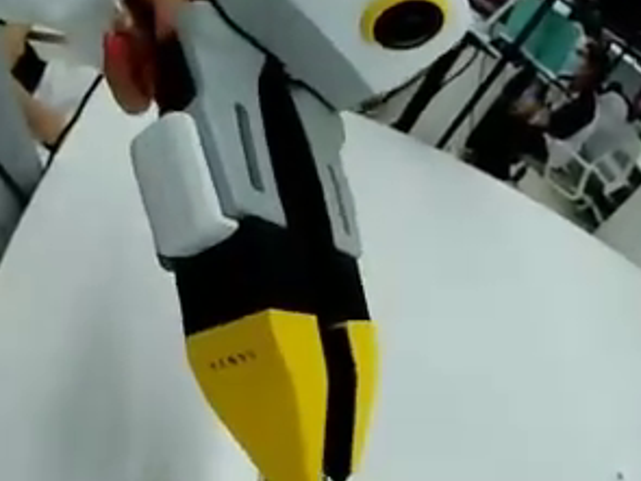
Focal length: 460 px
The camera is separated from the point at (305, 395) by 9.7 cm.
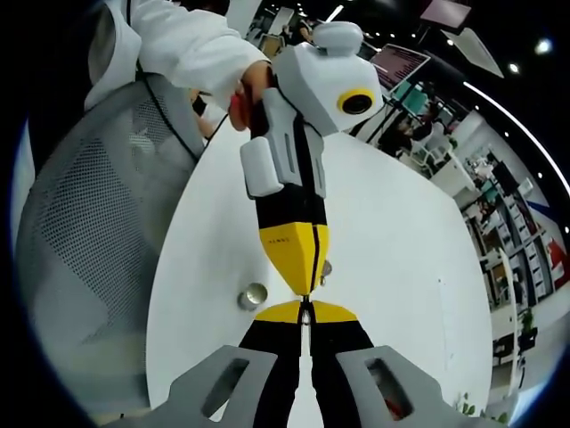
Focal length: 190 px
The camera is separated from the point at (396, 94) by 143.5 cm.
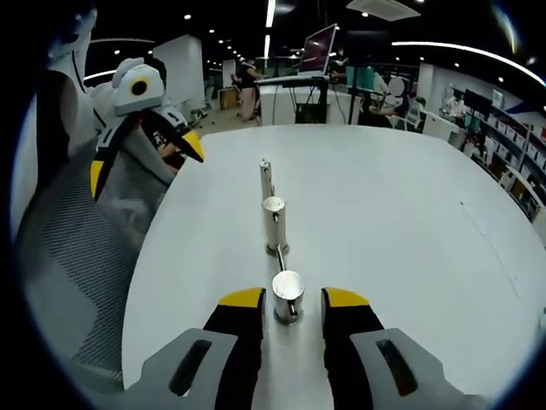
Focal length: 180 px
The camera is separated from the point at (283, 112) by 191.2 cm.
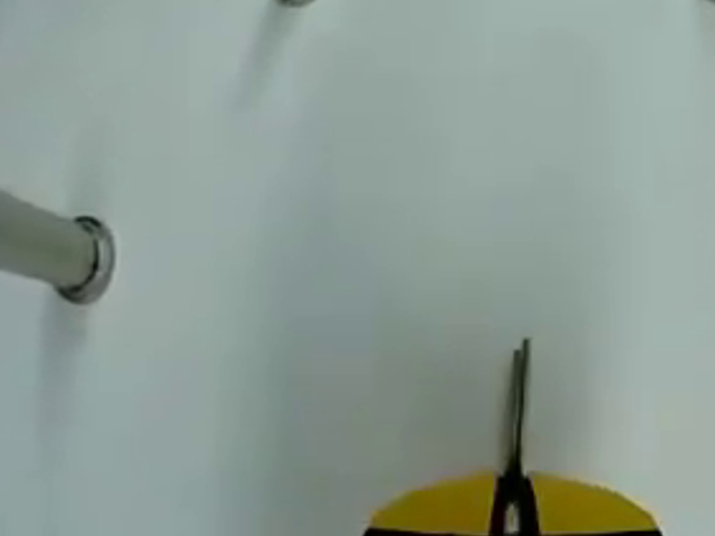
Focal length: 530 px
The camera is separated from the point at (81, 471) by 14.7 cm.
